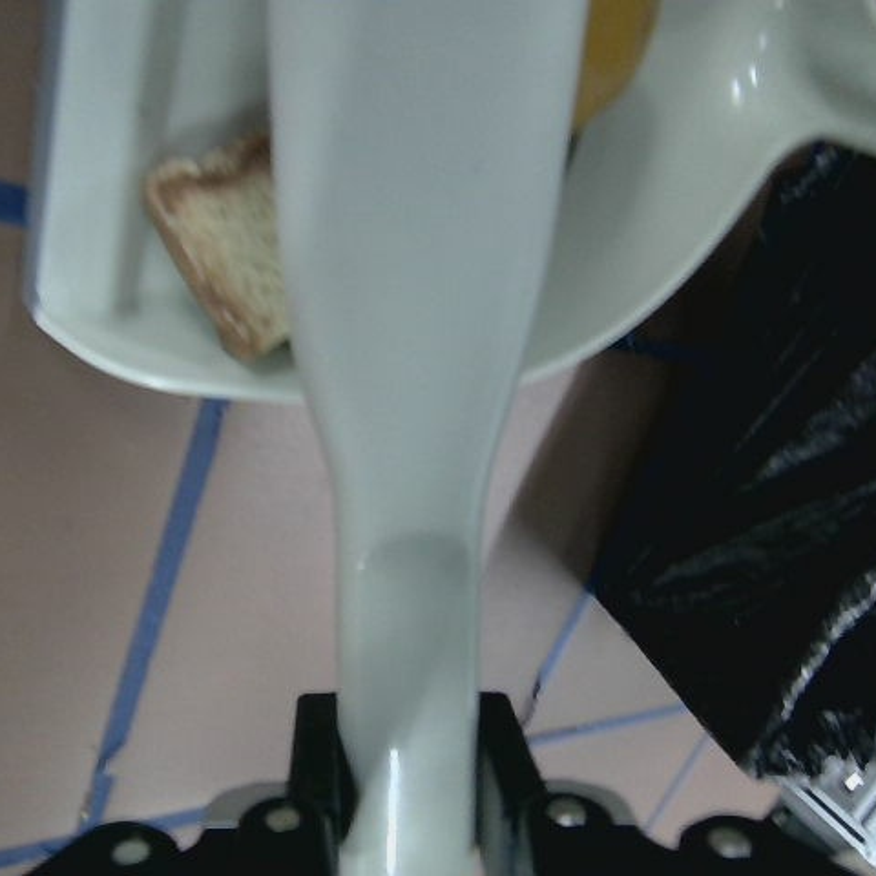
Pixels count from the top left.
How far are the gripper fingertips from the black bin liner at <763, 566>? No need to be exact. 25 cm
